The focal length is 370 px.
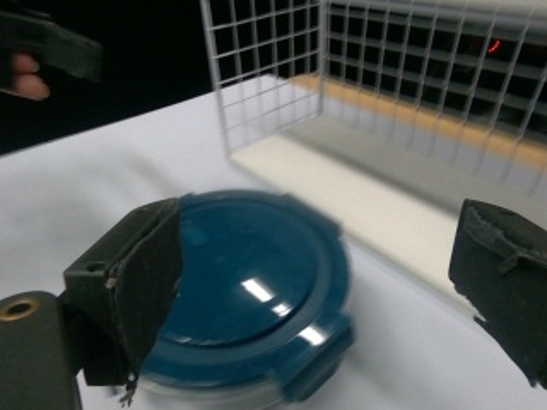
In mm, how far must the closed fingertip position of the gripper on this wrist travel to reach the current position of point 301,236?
119

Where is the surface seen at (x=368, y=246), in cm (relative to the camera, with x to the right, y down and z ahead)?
(7.8, 3.5, 30.4)

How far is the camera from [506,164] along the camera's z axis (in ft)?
1.277

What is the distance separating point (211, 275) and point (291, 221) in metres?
0.065

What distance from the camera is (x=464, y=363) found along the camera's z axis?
0.757 feet

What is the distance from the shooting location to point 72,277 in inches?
2.60

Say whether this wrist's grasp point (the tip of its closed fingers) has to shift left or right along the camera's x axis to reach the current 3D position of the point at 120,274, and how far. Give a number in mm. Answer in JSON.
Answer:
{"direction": "left", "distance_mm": 38}

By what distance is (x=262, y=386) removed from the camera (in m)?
0.164

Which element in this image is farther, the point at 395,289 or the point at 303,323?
the point at 395,289

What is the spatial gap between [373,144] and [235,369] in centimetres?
33.1

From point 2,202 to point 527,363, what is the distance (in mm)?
465

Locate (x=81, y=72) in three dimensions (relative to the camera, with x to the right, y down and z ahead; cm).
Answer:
(-12.9, -8.9, 25.1)

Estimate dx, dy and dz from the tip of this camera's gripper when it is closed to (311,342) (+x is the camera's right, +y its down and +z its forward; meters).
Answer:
(0.007, 0.058, 0.060)

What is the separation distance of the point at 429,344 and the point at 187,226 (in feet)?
0.580

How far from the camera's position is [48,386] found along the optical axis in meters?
0.049

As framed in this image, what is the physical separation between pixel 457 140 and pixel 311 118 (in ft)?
0.592

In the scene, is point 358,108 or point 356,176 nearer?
point 356,176

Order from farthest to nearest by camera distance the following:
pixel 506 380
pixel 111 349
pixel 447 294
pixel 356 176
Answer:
pixel 356 176
pixel 447 294
pixel 506 380
pixel 111 349

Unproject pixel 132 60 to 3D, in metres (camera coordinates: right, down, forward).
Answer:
(-0.234, -0.240, 0.618)

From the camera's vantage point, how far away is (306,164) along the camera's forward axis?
401mm

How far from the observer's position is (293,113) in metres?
0.514

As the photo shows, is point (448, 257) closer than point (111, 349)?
No

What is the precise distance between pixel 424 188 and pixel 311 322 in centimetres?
22.8

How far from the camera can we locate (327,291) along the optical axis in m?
0.197

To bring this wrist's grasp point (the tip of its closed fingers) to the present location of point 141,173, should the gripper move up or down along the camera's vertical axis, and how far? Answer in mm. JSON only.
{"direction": "up", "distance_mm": 42}

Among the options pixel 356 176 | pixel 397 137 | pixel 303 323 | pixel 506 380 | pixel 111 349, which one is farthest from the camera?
pixel 397 137

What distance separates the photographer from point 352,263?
11.88 inches
